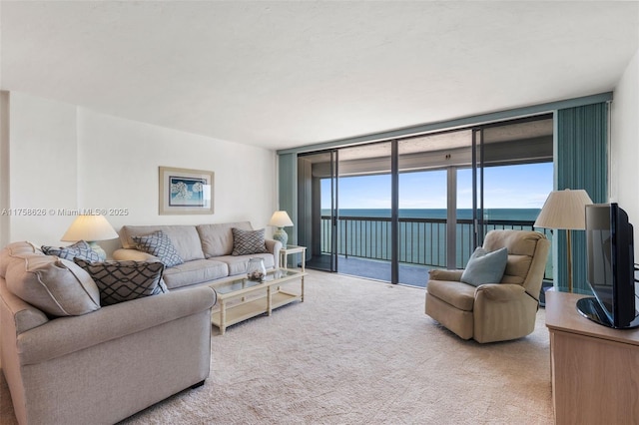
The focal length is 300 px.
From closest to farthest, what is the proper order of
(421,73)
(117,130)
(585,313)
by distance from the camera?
(585,313)
(421,73)
(117,130)

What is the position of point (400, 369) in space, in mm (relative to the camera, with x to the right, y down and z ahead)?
(573, 1108, 2080)

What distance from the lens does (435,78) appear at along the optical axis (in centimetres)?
258

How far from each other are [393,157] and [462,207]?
4.80 ft

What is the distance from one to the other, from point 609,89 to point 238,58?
3446mm

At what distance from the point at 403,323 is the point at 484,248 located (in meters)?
1.10

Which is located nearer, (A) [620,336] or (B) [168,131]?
(A) [620,336]

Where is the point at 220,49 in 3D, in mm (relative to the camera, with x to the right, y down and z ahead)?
(-709, -1165, 2107)

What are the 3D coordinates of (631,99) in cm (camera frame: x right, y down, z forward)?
(243, -88, 229)

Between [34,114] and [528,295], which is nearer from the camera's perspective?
[528,295]

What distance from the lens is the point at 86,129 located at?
11.4 ft

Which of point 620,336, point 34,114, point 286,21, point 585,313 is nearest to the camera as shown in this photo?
point 620,336

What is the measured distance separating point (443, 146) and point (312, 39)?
148 inches

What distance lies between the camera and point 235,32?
75.1 inches

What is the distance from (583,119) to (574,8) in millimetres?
1844

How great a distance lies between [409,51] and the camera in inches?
84.1

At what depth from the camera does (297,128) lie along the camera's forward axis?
13.8ft

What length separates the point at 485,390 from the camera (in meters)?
1.84

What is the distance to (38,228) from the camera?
122 inches

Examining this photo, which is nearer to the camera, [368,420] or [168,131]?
[368,420]

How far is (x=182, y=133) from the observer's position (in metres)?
4.40

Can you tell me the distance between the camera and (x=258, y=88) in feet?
9.20

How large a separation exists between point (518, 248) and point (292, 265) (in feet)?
12.5
